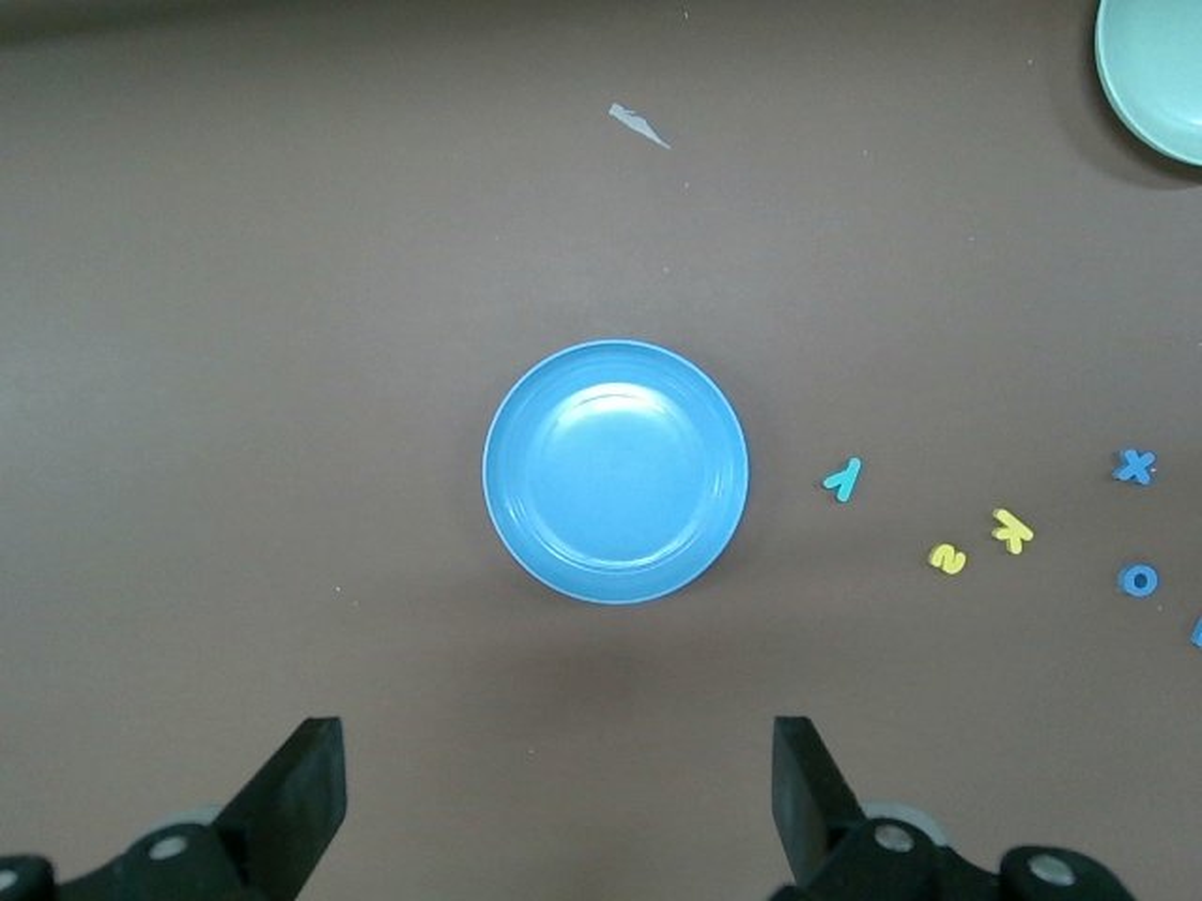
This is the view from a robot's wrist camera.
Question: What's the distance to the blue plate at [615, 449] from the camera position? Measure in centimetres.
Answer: 55.7 centimetres

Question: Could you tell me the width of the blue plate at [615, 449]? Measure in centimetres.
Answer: 19.7 centimetres

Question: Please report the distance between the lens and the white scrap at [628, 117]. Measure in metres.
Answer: 0.549 metres

